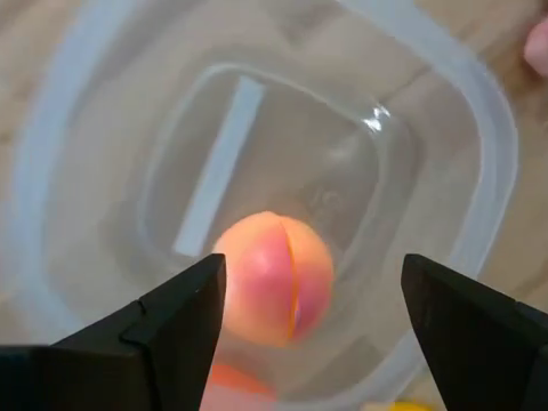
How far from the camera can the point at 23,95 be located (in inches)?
6.93

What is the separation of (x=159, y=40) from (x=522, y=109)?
0.182 meters

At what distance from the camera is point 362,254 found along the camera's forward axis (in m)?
0.190

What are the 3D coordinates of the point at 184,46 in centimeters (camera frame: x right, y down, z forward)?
(-4.2, -7.4, 17.4)

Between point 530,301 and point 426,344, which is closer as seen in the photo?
point 426,344

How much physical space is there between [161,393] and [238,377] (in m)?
0.144

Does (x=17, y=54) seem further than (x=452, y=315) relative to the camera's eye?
Yes

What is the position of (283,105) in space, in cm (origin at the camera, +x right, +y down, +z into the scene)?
(0.5, -4.8, 17.9)

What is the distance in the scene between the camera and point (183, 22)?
0.566 ft

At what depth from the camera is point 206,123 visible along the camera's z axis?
0.588 feet

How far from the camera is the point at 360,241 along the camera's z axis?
189mm

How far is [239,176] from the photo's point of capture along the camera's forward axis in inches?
7.21

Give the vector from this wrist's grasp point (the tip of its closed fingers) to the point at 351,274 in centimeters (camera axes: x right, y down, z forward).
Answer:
(2.6, 1.6, 8.3)

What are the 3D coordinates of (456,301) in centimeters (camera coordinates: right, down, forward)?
(3.9, 2.1, 7.7)

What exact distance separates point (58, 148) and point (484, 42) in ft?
0.698

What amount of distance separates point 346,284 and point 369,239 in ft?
0.089

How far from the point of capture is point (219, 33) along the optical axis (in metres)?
0.174

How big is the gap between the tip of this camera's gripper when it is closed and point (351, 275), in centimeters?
8.9

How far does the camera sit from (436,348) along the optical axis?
86 mm

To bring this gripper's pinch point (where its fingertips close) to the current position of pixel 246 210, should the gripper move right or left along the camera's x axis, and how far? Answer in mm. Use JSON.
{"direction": "left", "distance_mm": 28}

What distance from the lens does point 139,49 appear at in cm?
17.4

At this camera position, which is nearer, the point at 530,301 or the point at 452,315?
the point at 452,315

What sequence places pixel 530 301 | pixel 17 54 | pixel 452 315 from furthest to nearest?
pixel 530 301
pixel 17 54
pixel 452 315

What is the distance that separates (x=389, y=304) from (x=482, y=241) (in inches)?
2.34

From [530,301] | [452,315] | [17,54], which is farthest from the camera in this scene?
[530,301]

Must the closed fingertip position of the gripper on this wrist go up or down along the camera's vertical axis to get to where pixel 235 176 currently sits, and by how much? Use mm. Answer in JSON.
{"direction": "up", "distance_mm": 34}

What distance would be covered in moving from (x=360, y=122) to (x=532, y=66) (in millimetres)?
88
